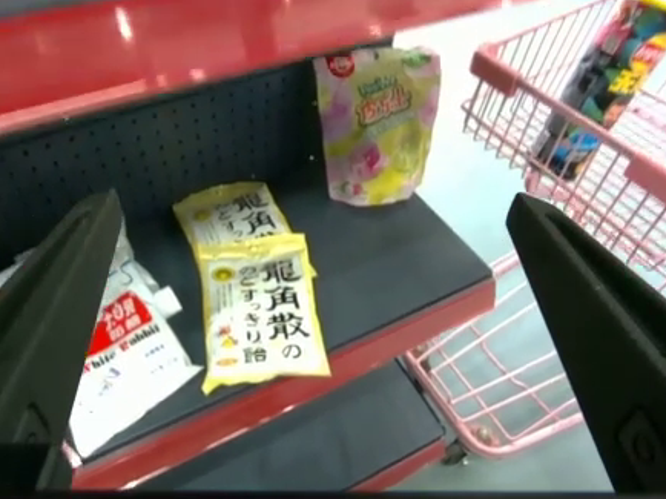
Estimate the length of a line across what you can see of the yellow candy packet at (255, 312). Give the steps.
True size ≈ 12.2 cm
Edge pixels: (204, 320), (314, 303)
Apparent size = sqrt((314 - 204)^2 + (320 - 303)^2) = 111 px
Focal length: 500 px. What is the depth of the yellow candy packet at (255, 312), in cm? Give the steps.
Distance = focal length * true size / apparent size = 500 * 12.2 / 111 = 55.0 cm
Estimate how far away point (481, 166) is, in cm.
153.1
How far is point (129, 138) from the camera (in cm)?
59.7
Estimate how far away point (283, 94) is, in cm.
65.3
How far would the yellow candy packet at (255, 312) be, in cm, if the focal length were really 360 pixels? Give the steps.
Distance = focal length * true size / apparent size = 360 * 12.2 / 111 = 39.6 cm
